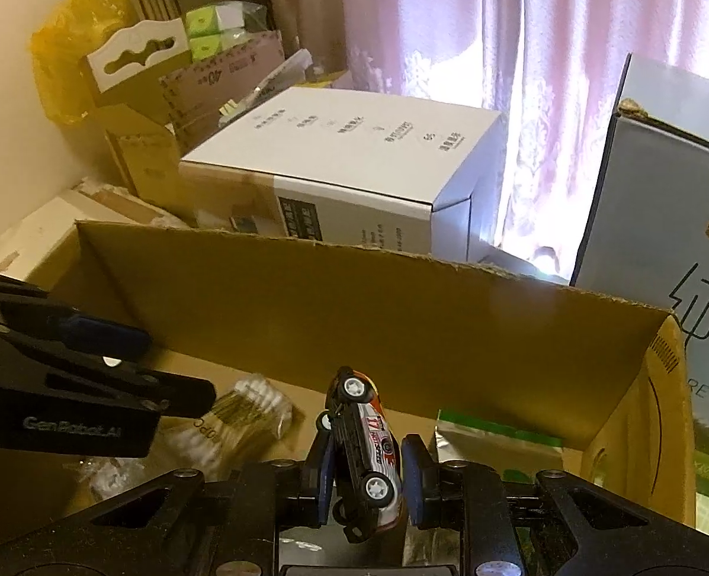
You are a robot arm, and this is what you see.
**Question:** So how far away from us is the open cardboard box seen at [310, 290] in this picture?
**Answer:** 21.3 cm.

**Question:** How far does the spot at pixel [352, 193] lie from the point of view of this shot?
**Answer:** 21.8 cm.

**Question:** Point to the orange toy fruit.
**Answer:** No orange toy fruit in view.

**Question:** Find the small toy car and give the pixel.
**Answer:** [366, 450]

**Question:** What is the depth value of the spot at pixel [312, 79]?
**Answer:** 93.5 cm.

